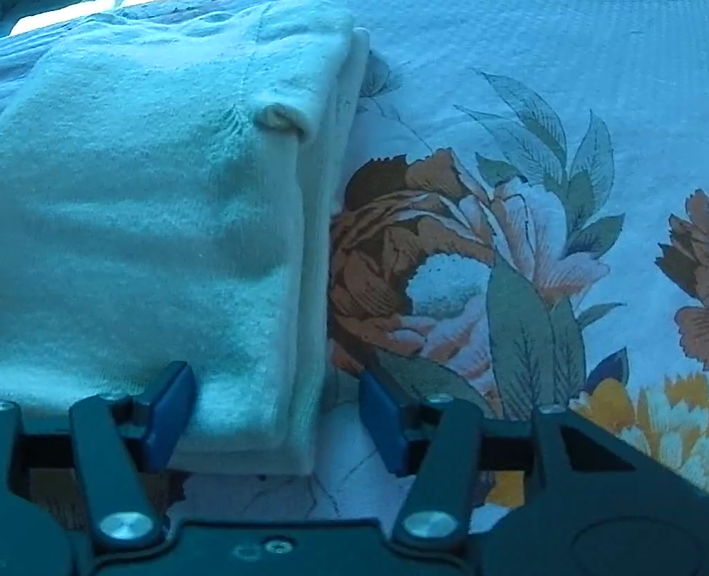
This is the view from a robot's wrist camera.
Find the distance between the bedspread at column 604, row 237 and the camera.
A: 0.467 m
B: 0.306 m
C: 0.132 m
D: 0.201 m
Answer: D
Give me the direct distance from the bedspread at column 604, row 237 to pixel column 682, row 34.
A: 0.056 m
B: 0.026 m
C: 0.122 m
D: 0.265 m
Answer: D
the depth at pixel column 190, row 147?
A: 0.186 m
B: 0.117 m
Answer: A
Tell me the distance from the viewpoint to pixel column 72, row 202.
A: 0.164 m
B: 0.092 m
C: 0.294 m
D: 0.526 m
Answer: A
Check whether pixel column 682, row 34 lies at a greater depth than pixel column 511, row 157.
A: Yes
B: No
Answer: A
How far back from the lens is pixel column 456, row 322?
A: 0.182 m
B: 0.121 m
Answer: A
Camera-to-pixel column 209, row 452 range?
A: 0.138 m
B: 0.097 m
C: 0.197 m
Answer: A
